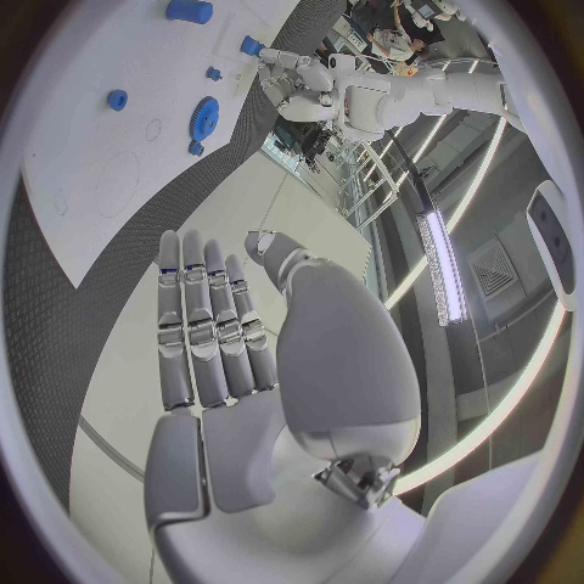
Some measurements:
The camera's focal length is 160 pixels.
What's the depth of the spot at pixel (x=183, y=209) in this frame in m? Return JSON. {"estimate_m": 0.291}
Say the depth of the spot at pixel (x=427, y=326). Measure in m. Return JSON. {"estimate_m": 1.416}
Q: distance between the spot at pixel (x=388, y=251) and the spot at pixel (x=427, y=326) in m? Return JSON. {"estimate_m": 1.060}
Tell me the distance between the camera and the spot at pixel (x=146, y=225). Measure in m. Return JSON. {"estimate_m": 0.191}
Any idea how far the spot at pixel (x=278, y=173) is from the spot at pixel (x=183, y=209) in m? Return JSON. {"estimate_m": 0.896}
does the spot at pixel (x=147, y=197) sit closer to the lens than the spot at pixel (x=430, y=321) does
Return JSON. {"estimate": true}
